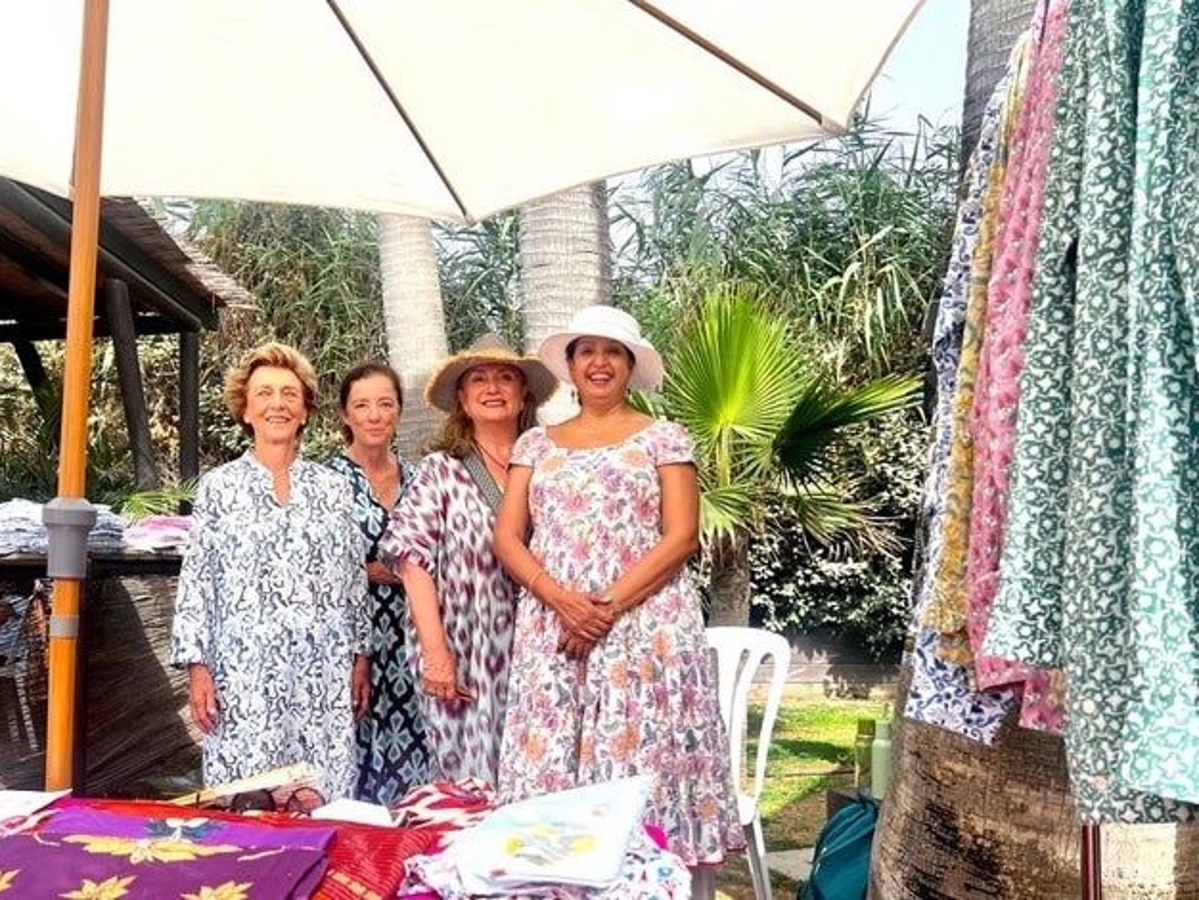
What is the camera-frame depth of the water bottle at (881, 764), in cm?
390.8
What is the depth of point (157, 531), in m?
5.594
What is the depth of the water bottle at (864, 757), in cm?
459.4
